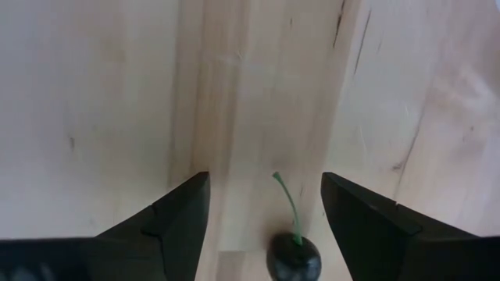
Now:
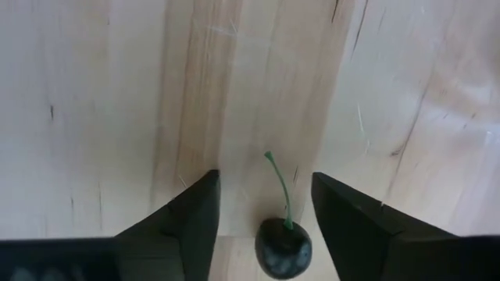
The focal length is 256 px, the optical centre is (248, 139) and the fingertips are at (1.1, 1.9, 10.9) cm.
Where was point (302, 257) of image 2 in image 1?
[312, 271]
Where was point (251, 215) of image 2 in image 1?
[262, 230]
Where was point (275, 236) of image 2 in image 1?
[285, 251]
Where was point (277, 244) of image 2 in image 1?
[288, 259]
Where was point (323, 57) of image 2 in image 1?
[326, 81]
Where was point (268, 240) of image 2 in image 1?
[278, 254]
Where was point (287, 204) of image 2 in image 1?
[296, 219]
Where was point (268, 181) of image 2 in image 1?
[276, 197]
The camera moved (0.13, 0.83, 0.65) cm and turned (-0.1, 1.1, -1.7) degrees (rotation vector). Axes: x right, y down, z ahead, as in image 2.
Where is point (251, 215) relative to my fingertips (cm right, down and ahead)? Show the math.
In image 1: (262, 230)
Lens distortion: small
Without the rotation = (262, 230) rotated by (0.1, -1.1, 1.7) degrees = (254, 230)
Parallax in y = 230 - 215 = 15 px
Pixels from centre = 230 - 139 = 91 px
Depth = (focal length * move down - pixels from centre * move ahead) / parallax = (256 * 0.83 - 91 * 0.65) / 15 = (212.48 - 59.15) / 15 = 153.33 / 15 = 10.2 cm
Right of the camera = (x - centre x) * depth / focal length = (251 - 248) * 10.2 / 256 = 0.1 cm
Down from the camera = (y - centre y) * depth / focal length = (215 - 139) * 10.2 / 256 = 3.0 cm
Offset = (right, down, depth) - fingertips = (0.1, 3.0, 10.2) - (1.1, 1.9, 10.9) = (-1.0, 1.1, -0.7) cm
If I closed now, would that point be between the fingertips? yes
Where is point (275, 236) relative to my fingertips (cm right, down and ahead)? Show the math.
In image 1: (285, 251)
Lens distortion: small
Without the rotation = (285, 251) rotated by (0.1, -1.1, 1.7) degrees = (277, 251)
Parallax in y = 251 - 236 = 15 px
Pixels from centre = 251 - 139 = 112 px
Depth = (focal length * move down - pixels from centre * move ahead) / parallax = (256 * 0.83 - 112 * 0.65) / 15 = (212.48 - 72.8) / 15 = 139.68 / 15 = 9.3 cm
Right of the camera = (x - centre x) * depth / focal length = (275 - 248) * 9.3 / 256 = 1.0 cm
Down from the camera = (y - centre y) * depth / focal length = (236 - 139) * 9.3 / 256 = 3.5 cm
Offset = (right, down, depth) - fingertips = (1.0, 3.5, 9.3) - (1.1, 1.9, 10.9) = (-0.1, 1.6, -1.6) cm
If I closed now, would that point be between the fingertips? yes
